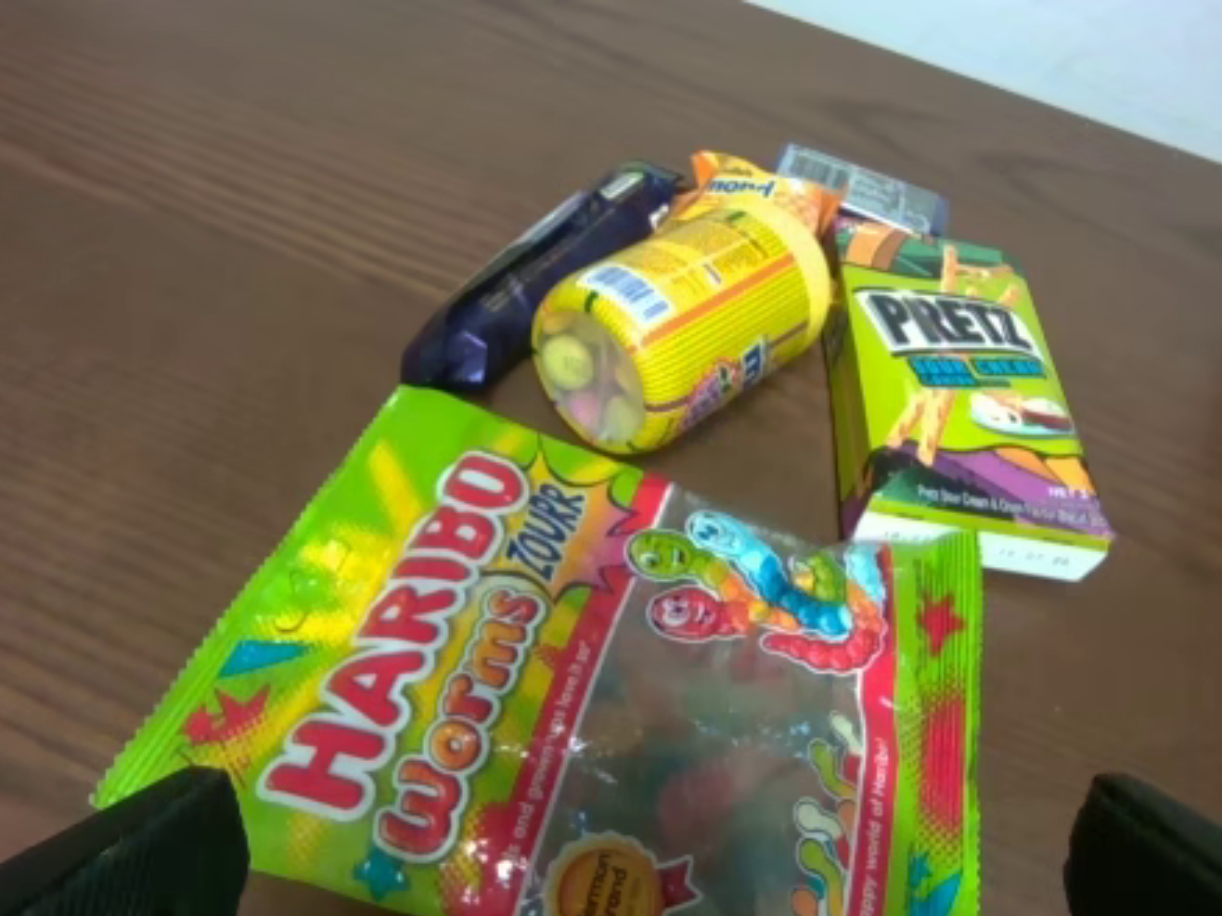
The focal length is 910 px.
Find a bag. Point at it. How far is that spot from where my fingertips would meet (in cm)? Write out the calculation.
Where the fingertips would meet: pixel (642, 823), depth: about 9.5 cm
Bag: pixel (585, 694), depth: about 21.1 cm
Ahead = object depth - fingertip depth = 21.1 - 9.5 = 11.6 cm
Right of the fingertips: about -1.4 cm
Down from the fingertips: about 1.1 cm
Total distance = sqrt(ahead^2 + right^2 + down^2) = sqrt(11.6^2 + (-1.4)^2 + 1.1^2) = 11.7 cm
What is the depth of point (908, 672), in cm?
23.4
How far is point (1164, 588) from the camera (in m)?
0.301
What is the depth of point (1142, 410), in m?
0.361
